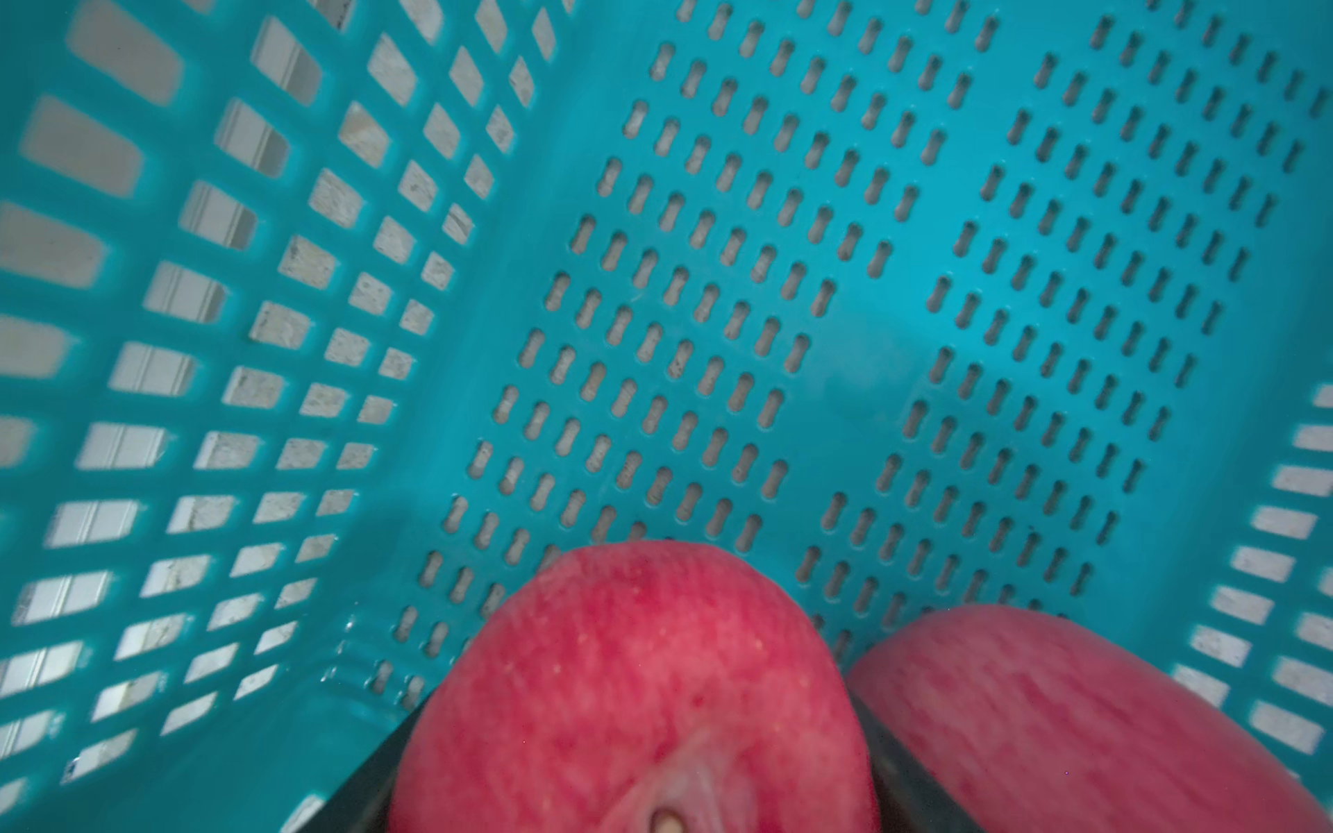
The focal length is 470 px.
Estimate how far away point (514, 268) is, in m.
0.125
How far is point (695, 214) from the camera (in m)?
0.125
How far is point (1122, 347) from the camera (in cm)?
13.4
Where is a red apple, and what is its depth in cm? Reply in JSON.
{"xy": [641, 701], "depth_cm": 6.2}
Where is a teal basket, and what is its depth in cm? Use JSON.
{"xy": [868, 293], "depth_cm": 12.7}
